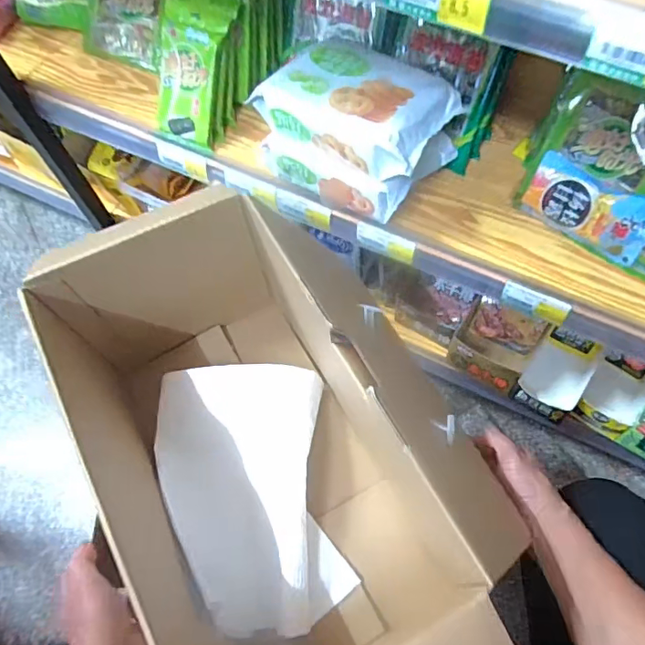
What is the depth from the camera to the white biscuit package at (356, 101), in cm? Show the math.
Edge pixels: (260, 83), (418, 160)
Real size parallel to the image plane ≈ 19.6 cm
Apparent size = sqrt((418 - 260)^2 + (160 - 83)^2) = 176 px
Focal length ≈ 510 px
Depth = focal length * real size / apparent size = 510 * 19.6 / 176 = 56.8 cm
